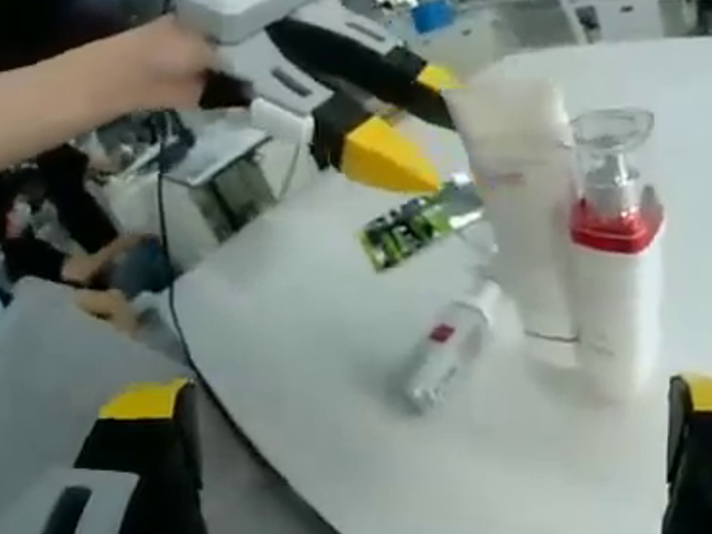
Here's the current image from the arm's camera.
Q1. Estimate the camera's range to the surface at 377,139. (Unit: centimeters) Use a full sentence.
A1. The camera sees the surface at 377,139 at a depth of 17.6 cm.

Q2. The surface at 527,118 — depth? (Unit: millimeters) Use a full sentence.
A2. Looking through the camera, the surface at 527,118 is about 157 mm away.

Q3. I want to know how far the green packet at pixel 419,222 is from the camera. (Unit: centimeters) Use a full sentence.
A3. Looking through the camera, the green packet at pixel 419,222 is about 47.2 cm away.

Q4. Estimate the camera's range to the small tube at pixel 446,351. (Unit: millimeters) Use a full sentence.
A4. The small tube at pixel 446,351 sits 270 mm from the camera.

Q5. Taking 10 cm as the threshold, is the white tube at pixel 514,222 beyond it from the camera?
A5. yes

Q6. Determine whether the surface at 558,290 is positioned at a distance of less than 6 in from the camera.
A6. no

